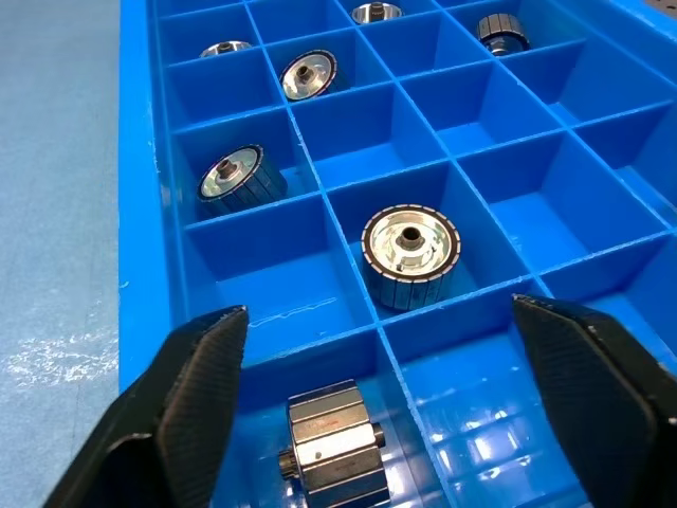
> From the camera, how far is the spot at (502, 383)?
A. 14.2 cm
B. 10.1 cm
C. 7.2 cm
A
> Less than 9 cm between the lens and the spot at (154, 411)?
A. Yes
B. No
A
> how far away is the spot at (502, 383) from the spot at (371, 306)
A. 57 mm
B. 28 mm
A
